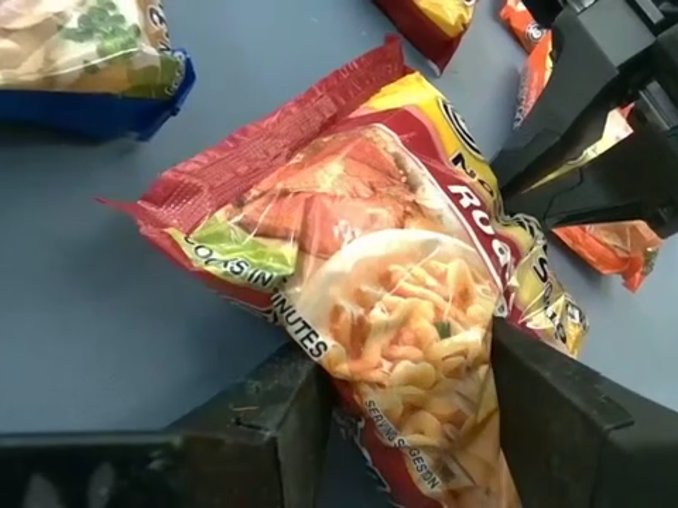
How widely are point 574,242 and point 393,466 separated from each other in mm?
185

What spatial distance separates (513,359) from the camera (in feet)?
0.276

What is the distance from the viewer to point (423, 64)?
210mm

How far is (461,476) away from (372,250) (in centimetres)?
4.5

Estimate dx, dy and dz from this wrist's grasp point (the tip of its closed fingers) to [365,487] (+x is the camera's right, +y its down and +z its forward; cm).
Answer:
(-1.0, 3.8, 0.4)

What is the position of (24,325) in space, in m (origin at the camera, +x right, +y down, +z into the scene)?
(-0.055, 0.013, 0.083)

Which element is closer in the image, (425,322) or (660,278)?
(425,322)

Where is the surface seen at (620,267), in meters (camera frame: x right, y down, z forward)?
(0.148, 0.007, 0.231)

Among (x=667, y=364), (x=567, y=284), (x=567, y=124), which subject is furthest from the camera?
(x=667, y=364)

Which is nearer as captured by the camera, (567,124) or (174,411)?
(174,411)

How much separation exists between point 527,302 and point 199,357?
0.080 meters

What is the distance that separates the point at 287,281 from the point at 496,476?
5.3cm

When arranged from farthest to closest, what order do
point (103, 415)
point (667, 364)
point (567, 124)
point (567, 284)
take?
point (667, 364), point (567, 284), point (567, 124), point (103, 415)

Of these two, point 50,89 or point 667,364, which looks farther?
point 667,364

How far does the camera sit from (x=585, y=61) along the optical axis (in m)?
0.128

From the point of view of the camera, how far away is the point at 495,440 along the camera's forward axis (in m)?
0.084

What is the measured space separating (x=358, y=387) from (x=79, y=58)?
7.3 centimetres

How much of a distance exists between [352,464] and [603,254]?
183 mm

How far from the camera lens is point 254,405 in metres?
0.066

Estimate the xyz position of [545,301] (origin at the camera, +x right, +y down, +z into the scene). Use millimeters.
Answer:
(57, 13, 123)

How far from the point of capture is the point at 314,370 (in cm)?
8.2

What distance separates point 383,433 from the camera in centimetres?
8.1

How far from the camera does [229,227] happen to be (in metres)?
0.086

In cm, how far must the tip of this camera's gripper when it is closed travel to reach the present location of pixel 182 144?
7.3

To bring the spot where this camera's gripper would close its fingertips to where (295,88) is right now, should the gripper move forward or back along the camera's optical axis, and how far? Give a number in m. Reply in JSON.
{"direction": "forward", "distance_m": 0.042}

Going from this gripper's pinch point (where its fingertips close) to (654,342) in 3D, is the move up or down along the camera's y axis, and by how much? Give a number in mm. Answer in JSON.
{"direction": "down", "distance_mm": 35}

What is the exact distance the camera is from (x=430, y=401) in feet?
0.264
